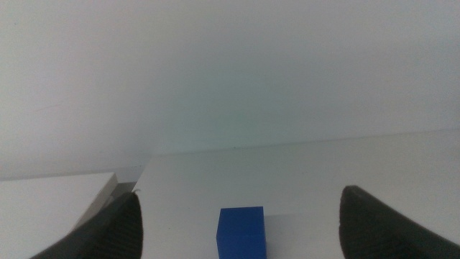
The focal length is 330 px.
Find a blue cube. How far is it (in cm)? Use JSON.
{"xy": [240, 237], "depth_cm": 33.7}
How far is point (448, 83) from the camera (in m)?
0.587
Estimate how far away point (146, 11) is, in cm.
55.5
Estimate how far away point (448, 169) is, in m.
0.499
